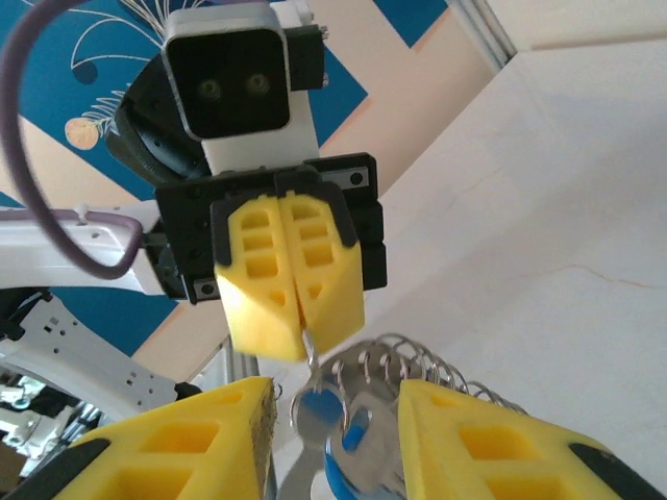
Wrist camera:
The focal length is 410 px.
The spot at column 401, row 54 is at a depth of 0.73 m.
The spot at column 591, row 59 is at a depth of 0.56 m.
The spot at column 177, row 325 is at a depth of 0.82 m.
